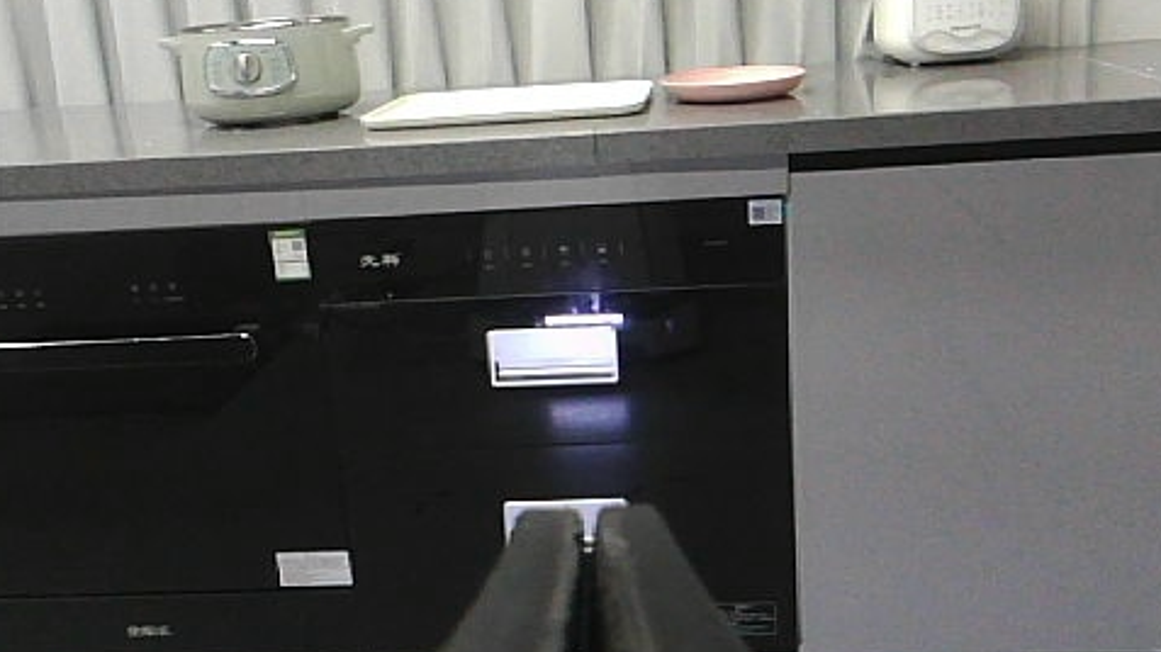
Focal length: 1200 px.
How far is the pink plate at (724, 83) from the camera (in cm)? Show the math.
Actual span ~ 18.6 cm
Edge pixels: (663, 83), (799, 83)
Span in pixels = 799 - 663 = 136 px
Distance = focal length * actual span / span in pixels = 1200 * 18.6 / 136 = 164.1 cm
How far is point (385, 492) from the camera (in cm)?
159.6
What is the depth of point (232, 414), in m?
1.568
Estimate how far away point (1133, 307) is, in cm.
143.8
